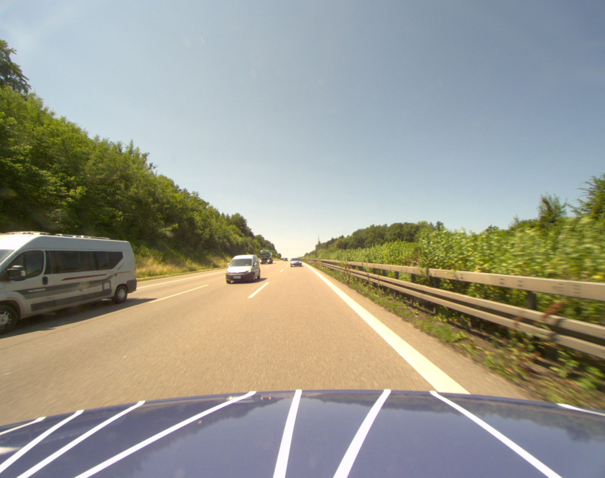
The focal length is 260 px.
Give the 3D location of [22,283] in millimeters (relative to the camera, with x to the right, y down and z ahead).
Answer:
(-6781, 1081, 6166)

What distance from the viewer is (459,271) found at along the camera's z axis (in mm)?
5383

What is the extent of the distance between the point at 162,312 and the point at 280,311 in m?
4.01

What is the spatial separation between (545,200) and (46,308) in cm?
3981

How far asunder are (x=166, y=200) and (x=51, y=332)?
134 feet

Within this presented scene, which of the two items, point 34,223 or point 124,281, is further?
point 34,223

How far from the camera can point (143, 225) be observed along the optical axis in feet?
117

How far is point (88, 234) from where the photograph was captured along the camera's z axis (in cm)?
2613

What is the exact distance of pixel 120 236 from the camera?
31.2m

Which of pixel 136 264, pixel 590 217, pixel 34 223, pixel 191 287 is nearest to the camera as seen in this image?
pixel 136 264

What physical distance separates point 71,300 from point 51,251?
5.06ft

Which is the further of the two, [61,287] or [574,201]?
[574,201]

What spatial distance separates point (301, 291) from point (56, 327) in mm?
8646

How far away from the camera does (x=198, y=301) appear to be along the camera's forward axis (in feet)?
33.9

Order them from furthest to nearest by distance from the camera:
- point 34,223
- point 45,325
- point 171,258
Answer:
point 171,258 → point 34,223 → point 45,325

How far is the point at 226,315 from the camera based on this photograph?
758cm

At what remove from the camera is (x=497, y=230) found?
1468 inches

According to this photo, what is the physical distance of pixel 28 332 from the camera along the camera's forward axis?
6.37m

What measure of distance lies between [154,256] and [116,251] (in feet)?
83.8

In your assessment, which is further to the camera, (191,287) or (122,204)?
(122,204)

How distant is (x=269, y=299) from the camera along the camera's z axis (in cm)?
1027

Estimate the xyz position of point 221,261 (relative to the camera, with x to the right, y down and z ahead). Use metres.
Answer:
(-17.61, 5.01, 56.48)

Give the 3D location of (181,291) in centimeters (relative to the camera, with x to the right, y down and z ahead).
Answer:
(-656, 288, 1392)
